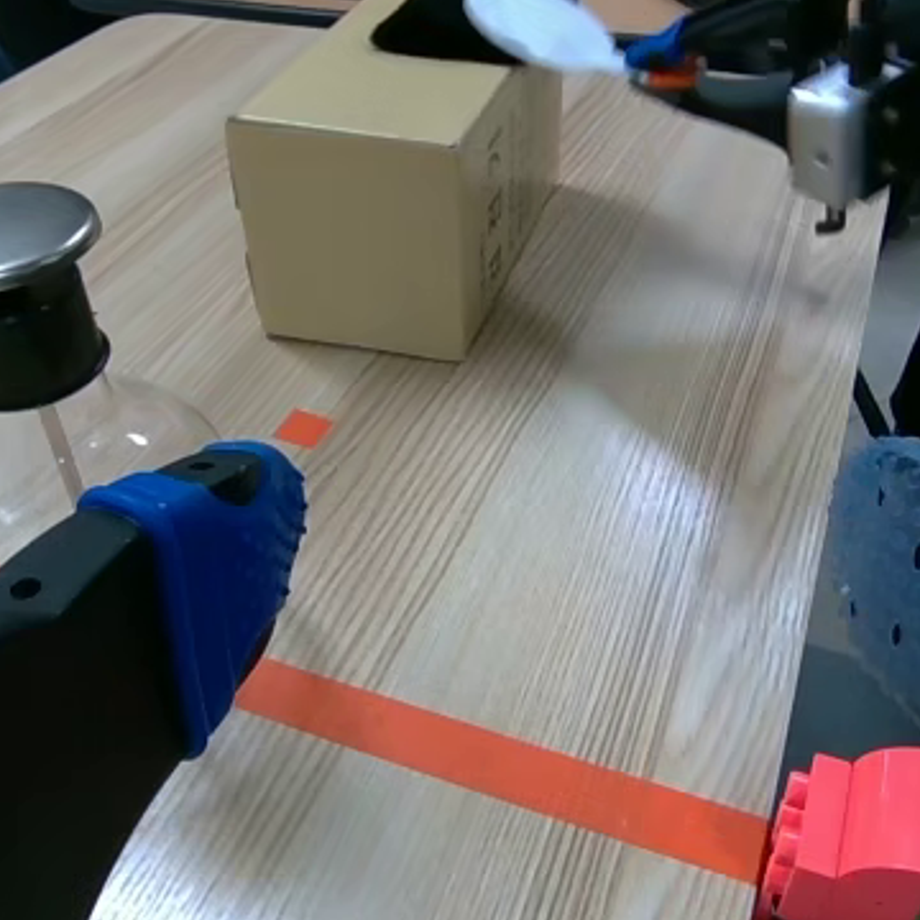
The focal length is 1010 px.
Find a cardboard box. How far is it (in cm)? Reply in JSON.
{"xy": [392, 180], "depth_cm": 39.2}
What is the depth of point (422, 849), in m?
0.275
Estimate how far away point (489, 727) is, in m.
0.304
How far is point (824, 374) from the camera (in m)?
0.427
